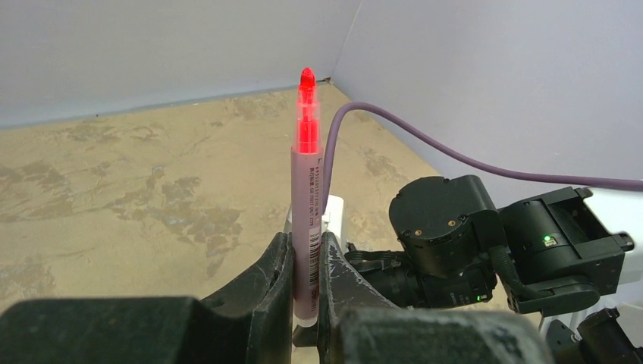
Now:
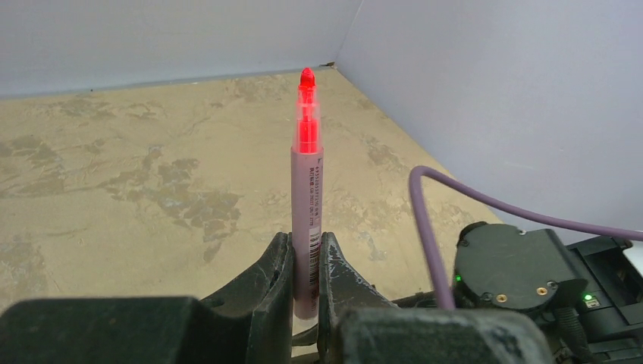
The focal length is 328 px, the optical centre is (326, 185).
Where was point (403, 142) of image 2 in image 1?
[401, 152]
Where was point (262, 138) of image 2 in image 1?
[262, 154]
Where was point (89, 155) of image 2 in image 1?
[96, 178]
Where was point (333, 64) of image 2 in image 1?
[329, 80]
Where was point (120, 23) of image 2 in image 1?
[123, 51]
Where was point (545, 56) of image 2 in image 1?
[533, 63]
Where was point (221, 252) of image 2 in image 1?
[224, 267]
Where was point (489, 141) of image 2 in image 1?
[485, 147]
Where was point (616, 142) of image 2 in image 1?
[608, 144]
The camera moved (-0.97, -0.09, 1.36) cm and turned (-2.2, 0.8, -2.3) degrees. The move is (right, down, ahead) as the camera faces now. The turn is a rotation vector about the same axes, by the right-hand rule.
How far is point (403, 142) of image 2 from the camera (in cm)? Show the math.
In image 1: (401, 152)
Lens distortion: small
Corrected for the turn = (401, 152) rotated by (2.2, -0.8, 2.3) degrees = (398, 142)
Parallax in x = 398 − 403 = -5 px, too small to triangulate
Depth by eye ≈ 77.0 cm
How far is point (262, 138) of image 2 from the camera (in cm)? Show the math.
In image 1: (262, 154)
Lens distortion: small
Corrected for the turn = (262, 154) rotated by (2.2, -0.8, 2.3) degrees = (258, 138)
Parallax in x = 258 − 262 = -4 px, too small to triangulate
Depth by eye ≈ 58.3 cm
